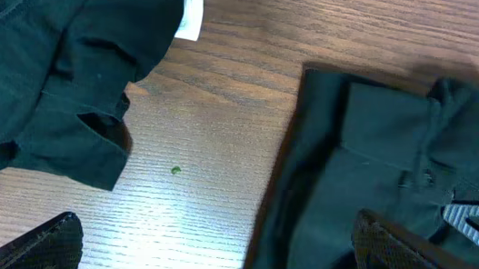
tip-to-dark garment at (38, 43) offset: 118 millimetres left, 32 millimetres up, 134 millimetres forward
